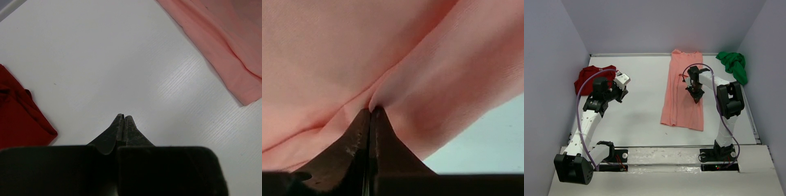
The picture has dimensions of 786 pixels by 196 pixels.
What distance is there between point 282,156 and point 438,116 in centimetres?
9.5

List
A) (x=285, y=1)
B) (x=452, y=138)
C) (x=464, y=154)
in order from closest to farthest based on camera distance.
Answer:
(x=285, y=1), (x=452, y=138), (x=464, y=154)

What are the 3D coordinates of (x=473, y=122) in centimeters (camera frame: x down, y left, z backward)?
(1.3, -4.2, -17.0)

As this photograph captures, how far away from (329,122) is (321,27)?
0.062m

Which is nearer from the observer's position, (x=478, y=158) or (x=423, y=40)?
(x=423, y=40)

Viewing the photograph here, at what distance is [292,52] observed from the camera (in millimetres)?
129

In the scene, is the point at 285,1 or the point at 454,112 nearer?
the point at 285,1

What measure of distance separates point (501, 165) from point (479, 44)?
0.130 meters

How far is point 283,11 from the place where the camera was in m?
0.111

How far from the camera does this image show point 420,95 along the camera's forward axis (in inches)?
6.05

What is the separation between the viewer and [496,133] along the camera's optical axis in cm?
19.5

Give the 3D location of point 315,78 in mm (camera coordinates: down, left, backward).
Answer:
(-9, 35, -143)

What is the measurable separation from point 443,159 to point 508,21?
12.1cm

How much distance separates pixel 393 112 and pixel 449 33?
0.174ft

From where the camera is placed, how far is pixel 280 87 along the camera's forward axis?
5.79 inches

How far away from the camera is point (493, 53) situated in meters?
0.134

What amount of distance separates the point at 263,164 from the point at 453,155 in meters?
0.121

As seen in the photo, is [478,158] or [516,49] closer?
[516,49]

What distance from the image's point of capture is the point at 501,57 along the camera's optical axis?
135 mm

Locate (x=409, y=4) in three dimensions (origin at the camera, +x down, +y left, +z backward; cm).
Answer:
(-3.3, -0.6, -11.2)

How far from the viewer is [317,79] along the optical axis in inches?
5.66

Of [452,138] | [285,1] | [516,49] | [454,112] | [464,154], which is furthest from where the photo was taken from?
[464,154]

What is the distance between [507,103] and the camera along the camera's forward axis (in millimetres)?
170
